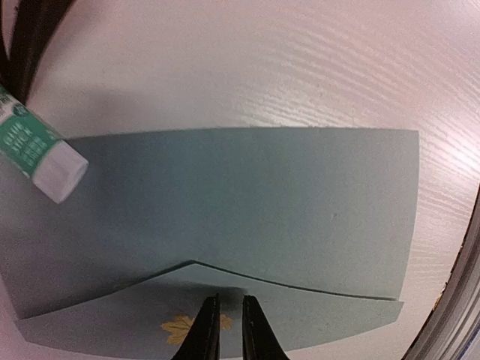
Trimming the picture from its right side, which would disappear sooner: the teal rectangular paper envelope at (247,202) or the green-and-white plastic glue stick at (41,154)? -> the teal rectangular paper envelope
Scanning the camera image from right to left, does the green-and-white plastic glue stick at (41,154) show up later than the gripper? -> yes
